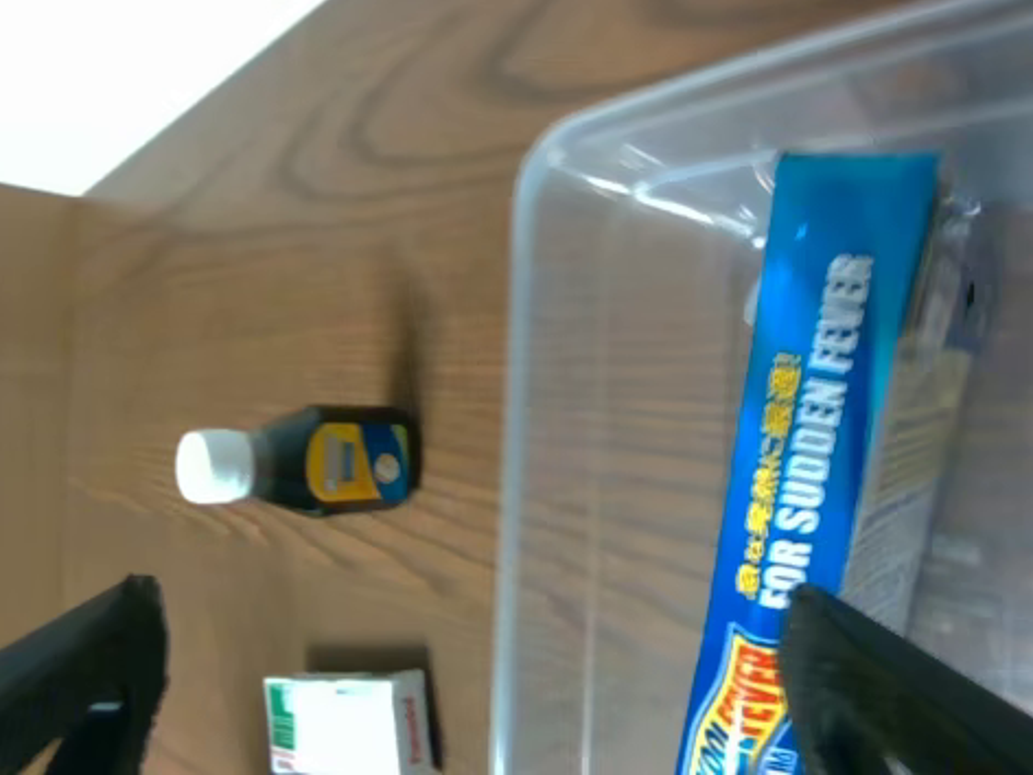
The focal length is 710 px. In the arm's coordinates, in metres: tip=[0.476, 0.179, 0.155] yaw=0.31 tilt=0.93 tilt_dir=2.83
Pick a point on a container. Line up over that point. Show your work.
Container: pixel (635, 456)
Where the gripper would land: (734, 563)
Offset right in the image ~ -0.086 m
Offset up in the image ~ 0.015 m
Image right, in the arm's axes = (cos(yaw), sin(yaw)) = (cos(0.31), sin(0.31)) = (0.952, 0.305)
Image up, in the arm's axes = (-sin(yaw), cos(yaw)) = (-0.305, 0.952)
Move = offset right * image right + offset up * image up = -0.086 * (0.952, 0.305) + 0.015 * (-0.305, 0.952) = (-0.086, -0.012) m
Target = tip + move = (0.476, 0.179) + (-0.086, -0.012) = (0.390, 0.167) m
Distance to move = sqrt((-0.086)**2 + (-0.012)**2) = 0.087 m
Lined up already (within 0.02 m)? 0.087 >= 0.02, so no
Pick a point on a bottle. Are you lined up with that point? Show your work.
Bottle: pixel (329, 460)
Where the gripper would land: (734, 563)
Offset right in the image ~ -0.209 m
Offset up in the image ~ 0.009 m
Image right, in the arm's axes = (cos(yaw), sin(yaw)) = (cos(0.31), sin(0.31)) = (0.952, 0.305)
Image up, in the arm's axes = (-sin(yaw), cos(yaw)) = (-0.305, 0.952)
Move = offset right * image right + offset up * image up = -0.209 * (0.952, 0.305) + 0.009 * (-0.305, 0.952) = (-0.202, -0.055) m
Target = tip + move = (0.476, 0.179) + (-0.202, -0.055) = (0.274, 0.124) m
Distance to move = sqrt((-0.202)**2 + (-0.055)**2) = 0.209 m
Lined up (within 0.02 m)? 0.209 >= 0.02, so no
